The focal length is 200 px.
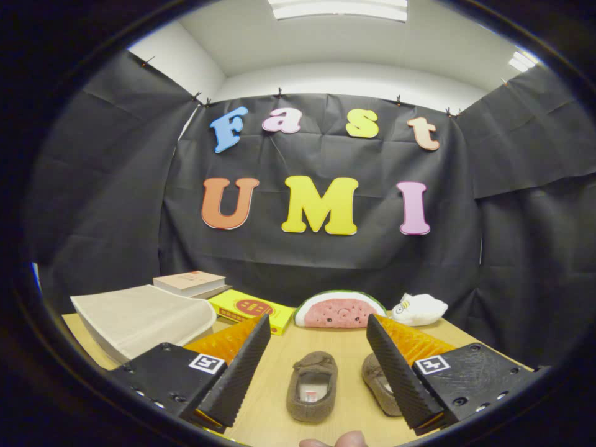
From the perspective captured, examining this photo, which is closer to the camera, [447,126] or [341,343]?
[341,343]

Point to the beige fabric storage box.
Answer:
(141, 320)

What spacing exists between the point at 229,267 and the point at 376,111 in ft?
4.316

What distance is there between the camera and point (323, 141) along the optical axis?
98.3 cm

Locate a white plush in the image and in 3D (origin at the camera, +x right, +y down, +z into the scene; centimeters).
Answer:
(418,308), at (37.1, 31.3, 49.1)

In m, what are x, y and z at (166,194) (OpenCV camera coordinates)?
(-0.801, -0.198, 0.999)

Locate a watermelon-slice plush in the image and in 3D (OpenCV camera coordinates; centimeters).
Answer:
[338, 309], at (11.8, 30.7, 55.9)

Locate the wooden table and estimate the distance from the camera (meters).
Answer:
(333,338), 0.487 meters

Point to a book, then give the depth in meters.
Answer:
[189,282], 0.614 meters

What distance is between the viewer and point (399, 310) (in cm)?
54.8

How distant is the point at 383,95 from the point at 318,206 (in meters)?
1.013

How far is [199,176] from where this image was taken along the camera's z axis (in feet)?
3.458

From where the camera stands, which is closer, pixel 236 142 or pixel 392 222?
pixel 392 222

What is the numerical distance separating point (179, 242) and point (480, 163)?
1777 mm

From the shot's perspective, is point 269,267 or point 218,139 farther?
point 218,139

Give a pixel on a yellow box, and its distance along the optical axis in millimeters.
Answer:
[249,308], 566 millimeters

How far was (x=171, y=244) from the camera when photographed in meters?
0.998

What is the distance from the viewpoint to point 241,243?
3.152 feet

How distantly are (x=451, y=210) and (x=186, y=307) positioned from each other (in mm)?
1174

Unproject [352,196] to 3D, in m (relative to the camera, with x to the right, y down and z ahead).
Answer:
(0.261, -0.150, 0.930)

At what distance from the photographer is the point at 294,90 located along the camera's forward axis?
1071mm

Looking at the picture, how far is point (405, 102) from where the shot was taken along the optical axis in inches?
37.31

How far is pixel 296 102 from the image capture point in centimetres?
103.3
